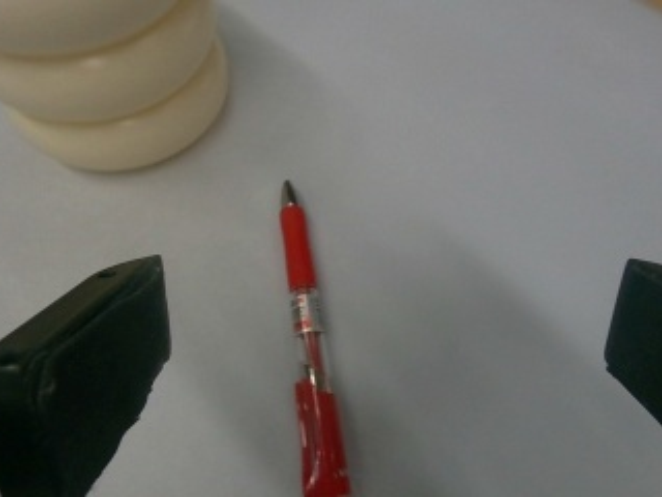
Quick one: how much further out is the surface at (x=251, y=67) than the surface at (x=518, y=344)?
6.8 centimeters
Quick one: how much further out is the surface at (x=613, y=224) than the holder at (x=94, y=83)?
4.3 centimeters
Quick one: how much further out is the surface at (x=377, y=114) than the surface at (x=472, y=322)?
5.0 centimeters
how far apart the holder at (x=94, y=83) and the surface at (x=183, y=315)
9.4 centimeters
